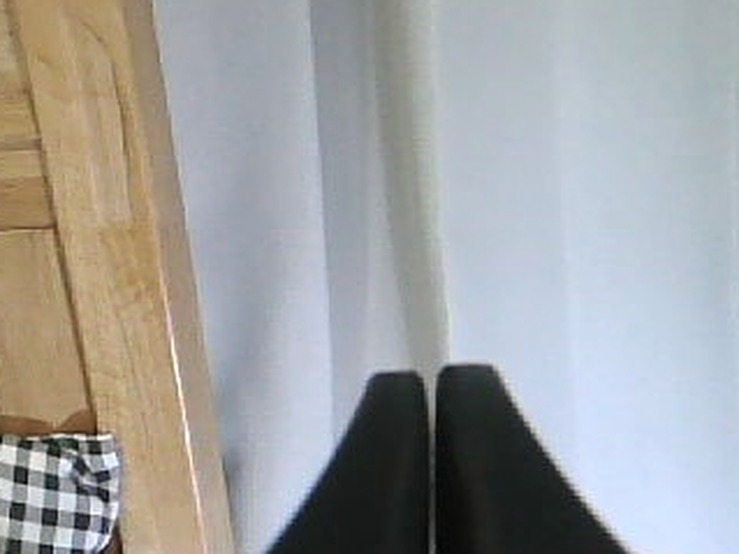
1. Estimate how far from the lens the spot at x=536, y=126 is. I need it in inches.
I'd estimate 29.8 in.
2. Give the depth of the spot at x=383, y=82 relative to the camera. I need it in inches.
About 29.5 in.
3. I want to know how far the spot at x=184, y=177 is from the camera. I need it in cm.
Approximately 81.2 cm.
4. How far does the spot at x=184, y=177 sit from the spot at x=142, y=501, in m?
Looks like 0.218 m.
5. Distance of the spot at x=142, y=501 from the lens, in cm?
Estimated at 77.6 cm.
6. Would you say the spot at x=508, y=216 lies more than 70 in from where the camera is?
Nope.
